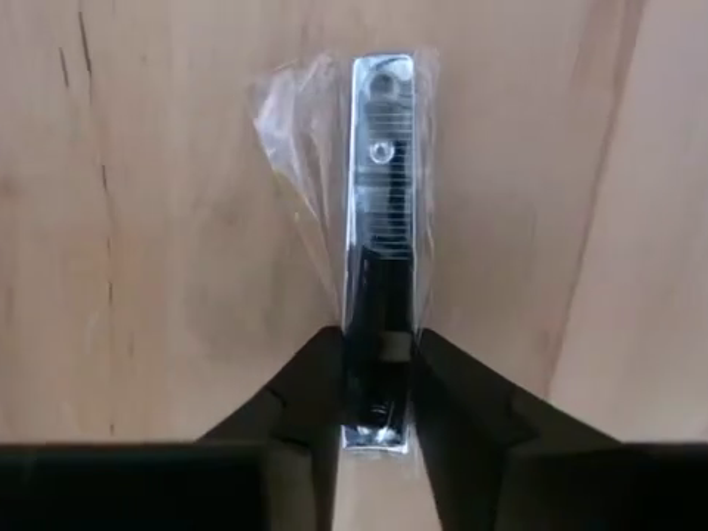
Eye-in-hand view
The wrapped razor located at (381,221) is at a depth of 3.7 in.
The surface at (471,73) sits 3.8 in from the camera.
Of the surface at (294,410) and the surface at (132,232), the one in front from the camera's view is the surface at (294,410).
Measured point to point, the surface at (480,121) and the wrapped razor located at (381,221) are 1.2 in apart.
